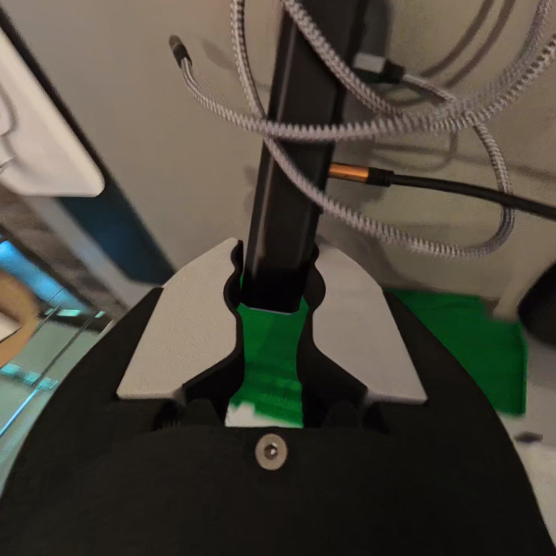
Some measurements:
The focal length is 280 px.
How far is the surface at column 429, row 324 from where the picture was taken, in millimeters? 229
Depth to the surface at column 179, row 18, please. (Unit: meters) 0.15
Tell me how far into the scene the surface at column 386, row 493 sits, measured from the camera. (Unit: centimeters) 5
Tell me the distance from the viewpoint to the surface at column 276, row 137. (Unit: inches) 3
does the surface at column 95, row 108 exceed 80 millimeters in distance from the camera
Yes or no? Yes.
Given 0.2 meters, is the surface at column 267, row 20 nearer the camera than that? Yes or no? Yes.
